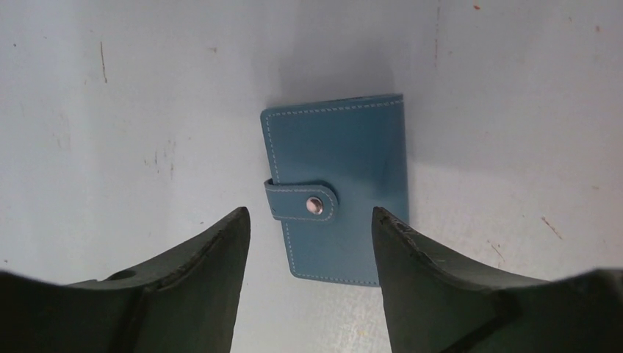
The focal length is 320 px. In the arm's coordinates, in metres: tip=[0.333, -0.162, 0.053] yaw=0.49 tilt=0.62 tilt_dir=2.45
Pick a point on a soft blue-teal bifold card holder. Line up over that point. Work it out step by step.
Soft blue-teal bifold card holder: at (336, 150)
Spot straight below the gripper: (320, 198)
Offset right in the image: about 0.007 m
Offset up in the image: about 0.027 m
Image right, in the arm's axes = (cos(yaw), sin(yaw)) = (cos(0.49), sin(0.49)) = (0.882, 0.471)
Image up, in the arm's axes = (-sin(yaw), cos(yaw)) = (-0.471, 0.882)
Move = offset right * image right + offset up * image up = 0.007 * (0.882, 0.471) + 0.027 * (-0.471, 0.882) = (-0.007, 0.027) m
Goal = tip + move = (0.333, -0.162) + (-0.007, 0.027) = (0.326, -0.135) m
Length of the move = sqrt((-0.007)^2 + 0.027^2) = 0.028 m
Lined up before the move (within 0.02 m)? 0.028 >= 0.02, so no
